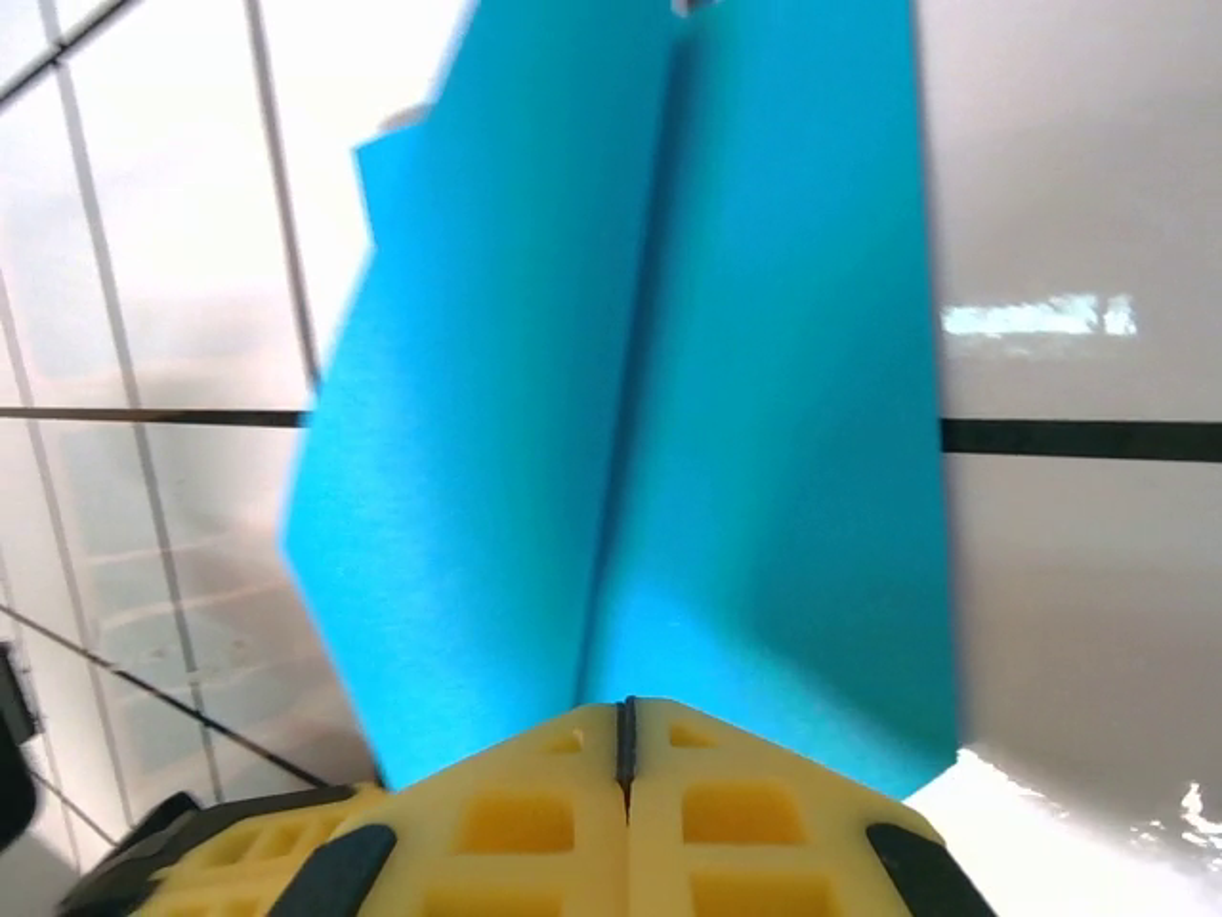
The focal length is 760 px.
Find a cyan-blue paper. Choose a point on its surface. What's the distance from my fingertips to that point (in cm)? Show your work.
Where the fingertips would meet: pixel (627, 745), depth ≈ 9.3 cm
Cyan-blue paper: pixel (621, 457), depth ≈ 11.3 cm
Forward = object depth - fingertip depth = 11.3 - 9.3 = 2.0 cm
Right of the fingertips ≈ 0.0 cm
Down from the fingertips ≈ -3.6 cm
Straight-line distance = √(forward² + right² + down²) = √(2.0² + 0.0² + (-3.6)²) = 4.1 cm
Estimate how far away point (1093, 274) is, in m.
0.075
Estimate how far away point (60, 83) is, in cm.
20.8
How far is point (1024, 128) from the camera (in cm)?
7.6
